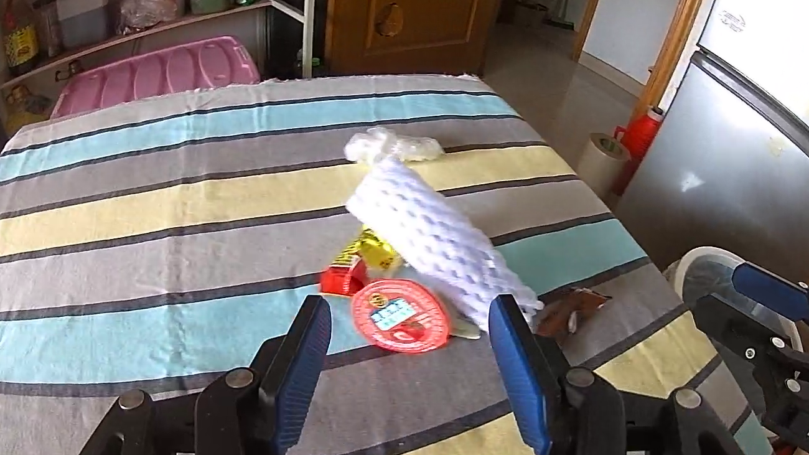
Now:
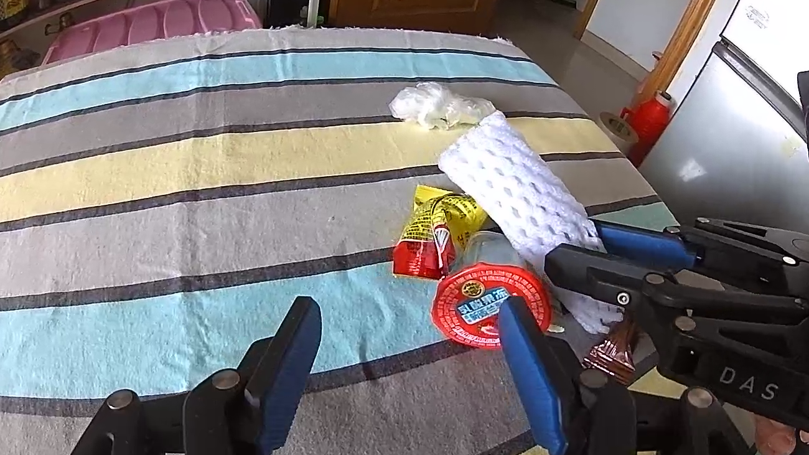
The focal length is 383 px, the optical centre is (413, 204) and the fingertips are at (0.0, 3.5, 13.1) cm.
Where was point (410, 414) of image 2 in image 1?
[334, 403]
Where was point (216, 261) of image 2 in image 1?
[194, 282]
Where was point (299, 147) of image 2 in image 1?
[266, 190]
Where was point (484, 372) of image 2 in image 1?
[402, 372]
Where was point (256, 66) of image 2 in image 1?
[236, 120]
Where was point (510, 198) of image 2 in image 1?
[404, 230]
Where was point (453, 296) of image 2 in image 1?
[365, 307]
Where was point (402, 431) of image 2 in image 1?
[327, 415]
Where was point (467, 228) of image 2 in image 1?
[389, 255]
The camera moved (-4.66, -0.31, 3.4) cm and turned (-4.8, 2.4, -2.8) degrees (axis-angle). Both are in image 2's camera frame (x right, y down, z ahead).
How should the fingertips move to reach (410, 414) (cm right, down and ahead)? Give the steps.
Match in image 1: (334, 403)
Lens distortion: too large to triangulate
Estimated depth ≈ 13.1 cm
Right of the camera ≈ -0.1 cm
Down from the camera ≈ 8.1 cm
From the fingertips = (right, down, depth) − fingertips = (-0.1, 8.1, 13.1) − (0.0, 3.5, 13.1) = (-0.1, 4.6, 0.0) cm
Is that point where the fingertips would close? no
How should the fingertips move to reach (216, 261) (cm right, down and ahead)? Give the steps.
Match in image 1: (194, 282)
Lens distortion: too large to triangulate
Estimated depth ≈ 15.4 cm
Right of the camera ≈ -8.8 cm
Down from the camera ≈ 2.6 cm
From the fingertips = (right, down, depth) − fingertips = (-8.8, 2.6, 15.4) − (0.0, 3.5, 13.1) = (-8.8, -0.9, 2.3) cm
Is that point where the fingertips would close? no
